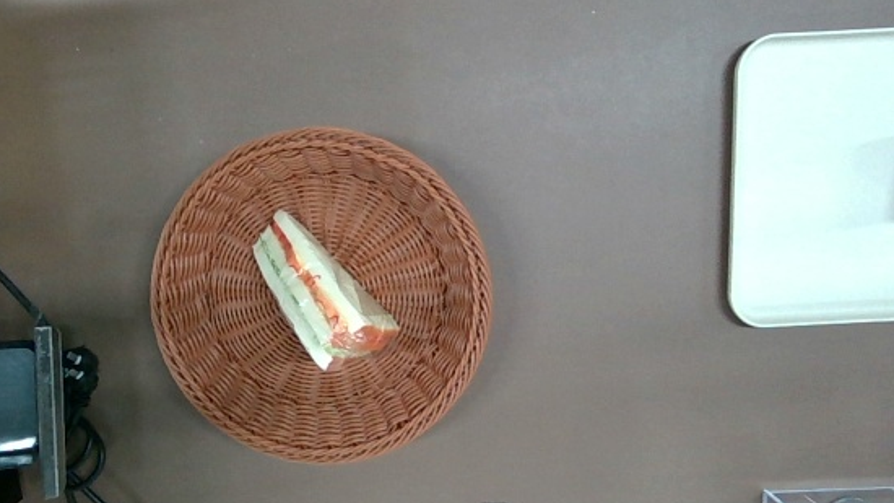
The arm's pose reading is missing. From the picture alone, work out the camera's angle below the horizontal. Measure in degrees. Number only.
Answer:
82
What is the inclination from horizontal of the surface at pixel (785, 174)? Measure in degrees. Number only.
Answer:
1
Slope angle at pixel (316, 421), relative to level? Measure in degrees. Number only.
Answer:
50
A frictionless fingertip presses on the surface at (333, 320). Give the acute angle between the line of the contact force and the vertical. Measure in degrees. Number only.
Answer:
38
